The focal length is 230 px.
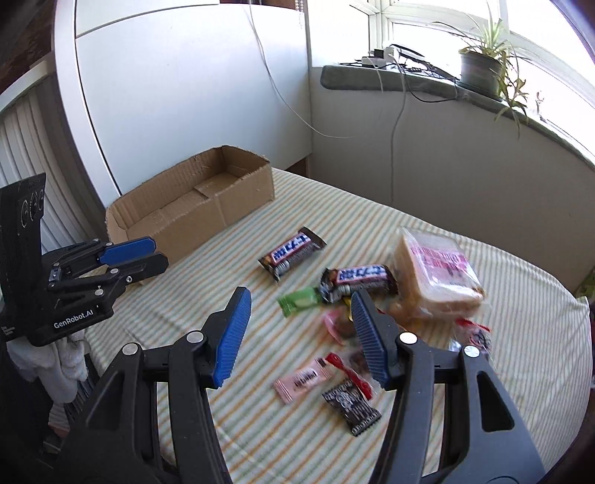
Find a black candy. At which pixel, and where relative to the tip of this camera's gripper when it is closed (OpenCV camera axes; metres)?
(351, 408), offset (0.041, 0.101, 0.012)

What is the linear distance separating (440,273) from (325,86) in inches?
25.19

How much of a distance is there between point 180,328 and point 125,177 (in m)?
0.307

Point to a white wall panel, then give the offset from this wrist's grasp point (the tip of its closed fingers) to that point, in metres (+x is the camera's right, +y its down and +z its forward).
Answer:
(186, 93), offset (-0.227, -0.320, 0.224)

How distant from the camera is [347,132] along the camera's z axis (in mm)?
654

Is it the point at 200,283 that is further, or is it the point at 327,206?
the point at 327,206

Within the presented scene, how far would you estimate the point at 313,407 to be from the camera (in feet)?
0.500

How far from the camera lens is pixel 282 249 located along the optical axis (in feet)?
0.863

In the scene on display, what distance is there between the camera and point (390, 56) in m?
0.459

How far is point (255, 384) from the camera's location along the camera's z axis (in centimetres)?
16.9

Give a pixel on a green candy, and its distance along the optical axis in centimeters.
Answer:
(299, 300), 23.0 centimeters

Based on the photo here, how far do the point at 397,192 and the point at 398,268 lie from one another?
0.494 meters

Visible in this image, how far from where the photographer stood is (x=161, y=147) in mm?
365

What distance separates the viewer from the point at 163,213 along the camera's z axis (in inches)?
14.25

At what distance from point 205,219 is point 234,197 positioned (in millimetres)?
50

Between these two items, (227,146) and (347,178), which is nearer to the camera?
(227,146)

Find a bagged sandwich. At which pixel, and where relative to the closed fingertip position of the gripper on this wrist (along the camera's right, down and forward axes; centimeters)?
(437,276), offset (13.1, 0.2, 5.8)

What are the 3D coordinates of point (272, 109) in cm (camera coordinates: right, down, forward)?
(-7.4, -34.5, 55.9)

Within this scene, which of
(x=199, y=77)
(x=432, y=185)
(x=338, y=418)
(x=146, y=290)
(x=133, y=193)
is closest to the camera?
(x=338, y=418)

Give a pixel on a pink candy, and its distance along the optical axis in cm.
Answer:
(303, 380), 16.9 cm

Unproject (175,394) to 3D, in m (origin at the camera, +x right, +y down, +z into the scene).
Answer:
(-0.034, 0.044, 0.045)

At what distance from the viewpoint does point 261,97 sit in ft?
1.682
